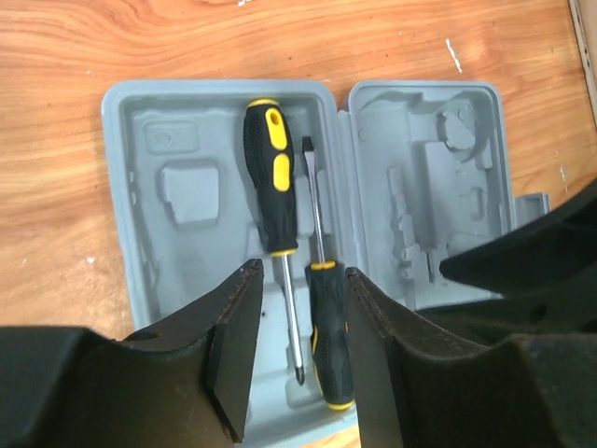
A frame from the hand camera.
**Which is nearer the gripper: the screwdriver at pixel column 324, row 273, or the tool case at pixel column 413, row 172?
[A] the tool case
[B] the screwdriver**
B

